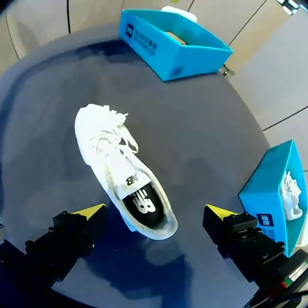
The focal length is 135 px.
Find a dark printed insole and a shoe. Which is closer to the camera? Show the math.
Dark printed insole: pixel (141, 203), depth ≈ 23.6 cm
Shoe: pixel (114, 164), depth ≈ 19.0 cm
Comparison: 19.0 < 23.6
Answer: shoe
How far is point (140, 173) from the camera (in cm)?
19.2
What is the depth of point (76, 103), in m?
0.287
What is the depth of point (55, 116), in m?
0.265
